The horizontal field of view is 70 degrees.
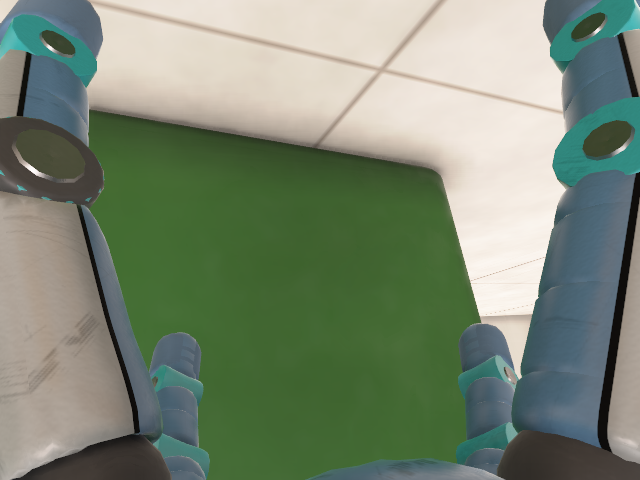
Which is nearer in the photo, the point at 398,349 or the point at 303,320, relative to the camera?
the point at 303,320

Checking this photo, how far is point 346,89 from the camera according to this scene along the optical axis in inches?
11.88

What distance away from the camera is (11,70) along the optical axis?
68mm

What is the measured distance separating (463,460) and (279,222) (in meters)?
0.233

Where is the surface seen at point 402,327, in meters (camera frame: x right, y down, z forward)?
(0.062, 0.066, 0.346)

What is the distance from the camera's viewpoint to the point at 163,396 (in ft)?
0.427

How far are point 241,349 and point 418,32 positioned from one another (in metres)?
0.212

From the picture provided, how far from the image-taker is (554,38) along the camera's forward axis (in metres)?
0.082

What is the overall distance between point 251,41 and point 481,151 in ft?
0.792

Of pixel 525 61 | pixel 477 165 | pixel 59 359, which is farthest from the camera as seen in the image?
pixel 477 165

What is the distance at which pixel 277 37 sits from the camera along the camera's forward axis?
25.0 centimetres

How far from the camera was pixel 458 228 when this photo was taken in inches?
24.83

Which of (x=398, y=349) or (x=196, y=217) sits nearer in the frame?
(x=196, y=217)

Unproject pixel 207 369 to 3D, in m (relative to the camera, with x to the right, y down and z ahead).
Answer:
(-0.066, 0.076, 0.269)

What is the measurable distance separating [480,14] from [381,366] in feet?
0.751

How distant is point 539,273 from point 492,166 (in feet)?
2.240

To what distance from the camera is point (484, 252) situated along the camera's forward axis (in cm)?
78.2

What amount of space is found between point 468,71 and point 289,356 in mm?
216

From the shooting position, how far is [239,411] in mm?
269

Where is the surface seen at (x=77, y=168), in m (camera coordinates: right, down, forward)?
(-0.033, -0.010, 0.062)

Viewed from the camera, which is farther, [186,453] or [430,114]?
[430,114]

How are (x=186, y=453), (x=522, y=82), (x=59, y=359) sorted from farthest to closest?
(x=522, y=82)
(x=186, y=453)
(x=59, y=359)

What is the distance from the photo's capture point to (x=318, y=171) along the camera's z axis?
14.21 inches
